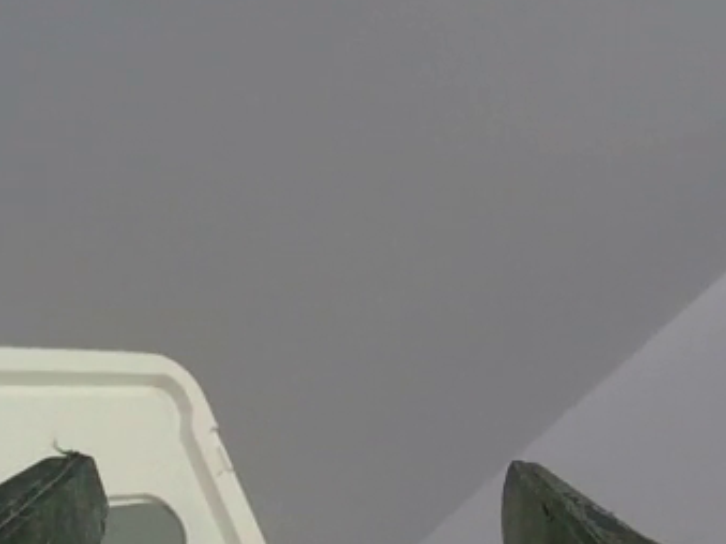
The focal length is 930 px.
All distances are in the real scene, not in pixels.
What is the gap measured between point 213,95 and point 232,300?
0.175 m

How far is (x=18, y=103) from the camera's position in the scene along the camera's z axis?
537 mm

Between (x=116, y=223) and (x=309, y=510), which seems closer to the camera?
(x=116, y=223)

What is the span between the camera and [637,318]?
100.0 cm

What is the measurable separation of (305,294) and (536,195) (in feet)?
0.705

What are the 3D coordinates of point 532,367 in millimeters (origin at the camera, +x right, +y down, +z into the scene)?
(173, 99, 959)

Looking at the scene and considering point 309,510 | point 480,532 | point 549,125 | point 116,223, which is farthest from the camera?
point 480,532

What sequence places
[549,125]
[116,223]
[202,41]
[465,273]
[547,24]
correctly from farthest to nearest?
1. [465,273]
2. [549,125]
3. [547,24]
4. [116,223]
5. [202,41]

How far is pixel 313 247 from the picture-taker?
71.1 centimetres

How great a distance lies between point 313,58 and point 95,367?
0.259 metres

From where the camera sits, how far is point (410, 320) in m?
0.818

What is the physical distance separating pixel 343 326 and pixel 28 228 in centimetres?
28.7

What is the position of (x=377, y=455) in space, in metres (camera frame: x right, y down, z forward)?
(0.015, 0.186, 0.931)

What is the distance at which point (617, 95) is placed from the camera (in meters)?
0.763

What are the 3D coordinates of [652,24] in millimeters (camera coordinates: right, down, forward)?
(218, -185, 733)

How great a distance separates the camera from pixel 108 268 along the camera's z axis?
2.081 feet

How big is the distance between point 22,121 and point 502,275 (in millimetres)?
448

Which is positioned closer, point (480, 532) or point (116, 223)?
point (116, 223)

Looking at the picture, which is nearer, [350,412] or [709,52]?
[709,52]

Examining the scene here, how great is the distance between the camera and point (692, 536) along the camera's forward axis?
0.957 m

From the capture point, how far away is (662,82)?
0.779 meters

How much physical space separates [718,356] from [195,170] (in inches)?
25.41

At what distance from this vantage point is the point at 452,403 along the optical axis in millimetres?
932
